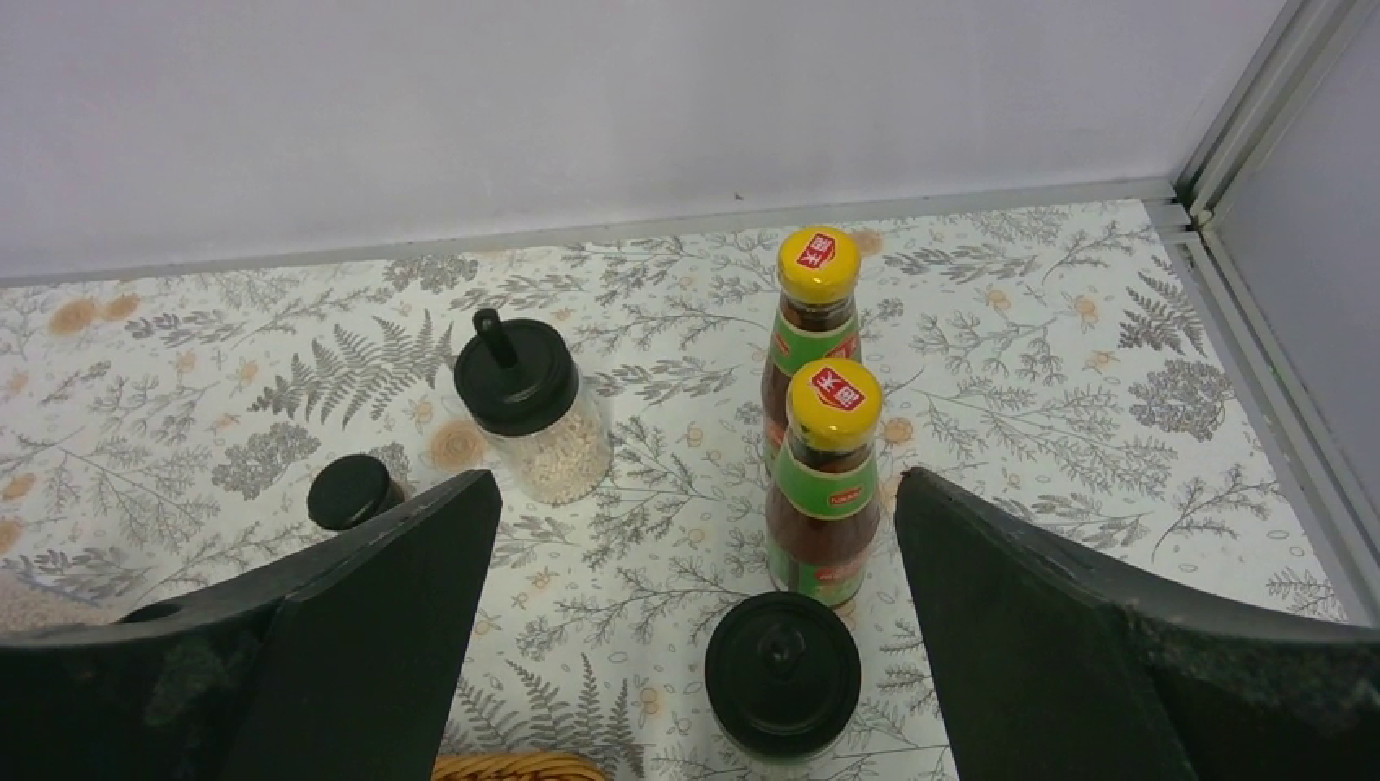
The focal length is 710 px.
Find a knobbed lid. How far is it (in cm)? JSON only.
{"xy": [783, 667], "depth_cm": 26.9}
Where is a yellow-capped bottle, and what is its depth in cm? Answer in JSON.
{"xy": [817, 256], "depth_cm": 27.8}
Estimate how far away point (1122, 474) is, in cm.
41.6
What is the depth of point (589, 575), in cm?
41.8
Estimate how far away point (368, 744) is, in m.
0.09
